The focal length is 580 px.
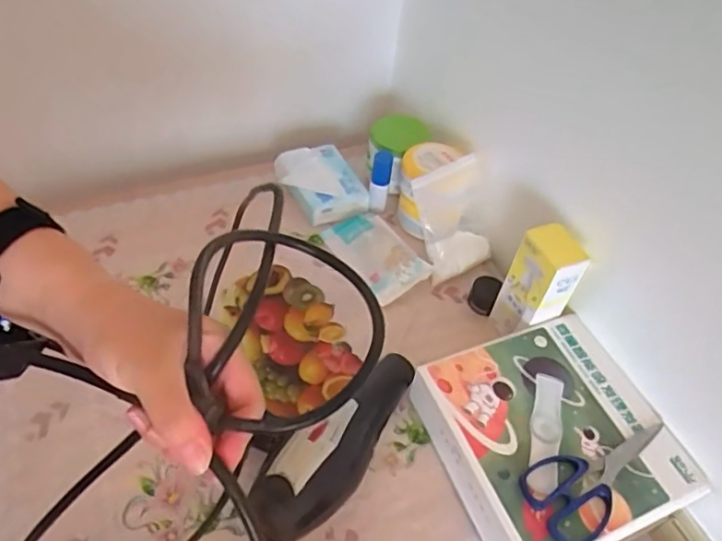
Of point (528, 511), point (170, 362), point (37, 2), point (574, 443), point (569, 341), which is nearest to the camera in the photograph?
point (170, 362)

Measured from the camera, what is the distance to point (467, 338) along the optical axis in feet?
2.400

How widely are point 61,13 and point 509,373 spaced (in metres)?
0.825

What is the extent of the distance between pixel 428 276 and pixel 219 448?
1.688ft

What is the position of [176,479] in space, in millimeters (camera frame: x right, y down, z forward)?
(-188, 213, 609)

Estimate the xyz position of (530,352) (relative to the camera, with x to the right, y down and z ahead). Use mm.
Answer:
(193, 93, 660)

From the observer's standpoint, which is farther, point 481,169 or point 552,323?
point 481,169

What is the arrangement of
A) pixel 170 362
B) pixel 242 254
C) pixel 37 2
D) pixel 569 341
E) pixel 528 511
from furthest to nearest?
pixel 37 2
pixel 242 254
pixel 569 341
pixel 528 511
pixel 170 362

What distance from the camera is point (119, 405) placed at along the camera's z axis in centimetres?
65.9

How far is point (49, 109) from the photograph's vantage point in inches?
37.64

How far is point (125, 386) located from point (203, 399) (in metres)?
0.041

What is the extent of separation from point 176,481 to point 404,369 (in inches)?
10.47

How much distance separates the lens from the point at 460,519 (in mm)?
599

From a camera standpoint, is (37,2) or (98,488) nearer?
(98,488)

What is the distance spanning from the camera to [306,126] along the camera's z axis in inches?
35.66

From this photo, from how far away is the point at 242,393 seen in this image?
340 millimetres

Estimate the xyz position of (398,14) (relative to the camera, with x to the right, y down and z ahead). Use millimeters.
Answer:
(42, -282, 636)

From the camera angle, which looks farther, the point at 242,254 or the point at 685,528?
the point at 242,254

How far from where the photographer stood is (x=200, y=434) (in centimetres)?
31.1

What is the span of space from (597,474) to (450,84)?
48.0 centimetres

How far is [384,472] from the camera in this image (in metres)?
0.630

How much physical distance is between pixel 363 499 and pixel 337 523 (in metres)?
0.036

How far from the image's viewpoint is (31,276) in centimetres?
33.4
